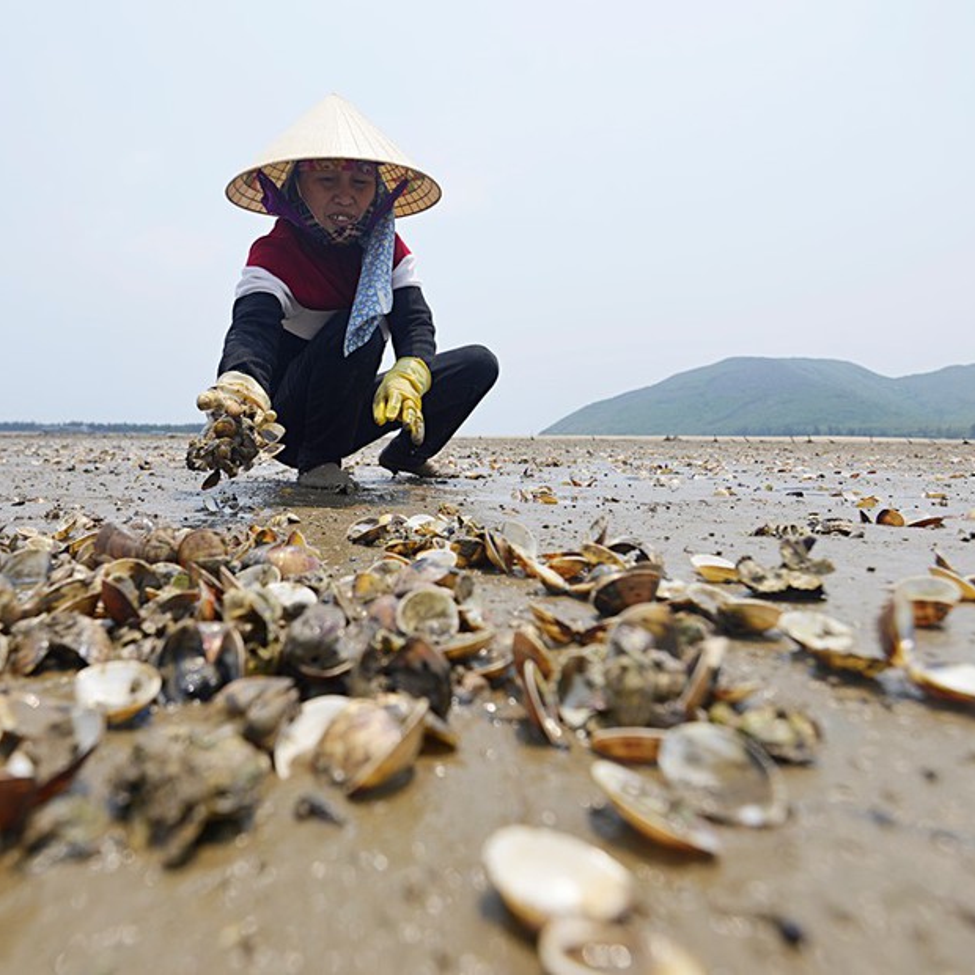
<question>For this image, determine the depth of the blue face scarf. Answer in cm.</question>
<answer>171 centimeters</answer>
<question>Please tell me the depth of the black trousers as seen from the camera. Answer in cm.</question>
<answer>174 centimeters</answer>
<question>What's the camera-distance offset of the conical straw hat near column 335, row 143 beyond the point at column 206, row 642 in cm?</question>
<answer>79 centimeters</answer>
<question>Of the point at column 176, row 659 and the yellow glove near column 404, row 397, which sits deeper in the scene?</question>
<answer>the yellow glove near column 404, row 397</answer>
<question>Say how far the yellow glove near column 404, row 397 is from the conical straw hat near column 335, row 143. Answer in cm.</question>
<answer>50 centimeters</answer>
<question>depth of the point at column 334, row 263
Answer in cm.</question>
<answer>175 centimeters</answer>
<question>Along the viewing direction, how far away is the point at column 820, row 651 in cm?</question>
<answer>72 centimeters</answer>
<question>Give the 3D distance separating the blue face scarf near column 360, row 235 and the black trousers near column 349, row 397. Answer in cm.</question>
<answer>35 centimeters</answer>
